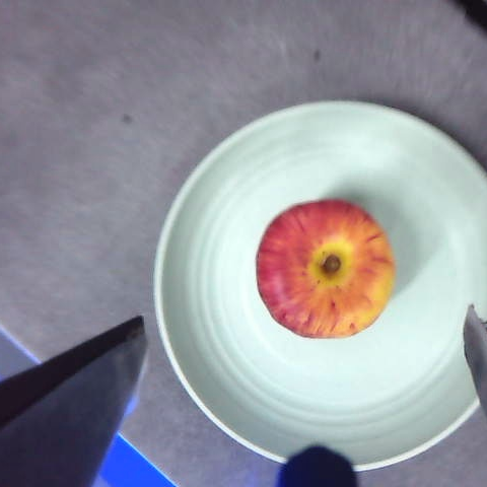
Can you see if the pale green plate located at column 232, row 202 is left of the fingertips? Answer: yes
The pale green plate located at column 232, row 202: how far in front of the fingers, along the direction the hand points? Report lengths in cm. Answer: Roughly 14.5 centimetres.
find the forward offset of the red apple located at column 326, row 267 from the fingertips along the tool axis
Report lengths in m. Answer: Around 0.074 metres to go.
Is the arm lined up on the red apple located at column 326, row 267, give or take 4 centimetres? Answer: yes
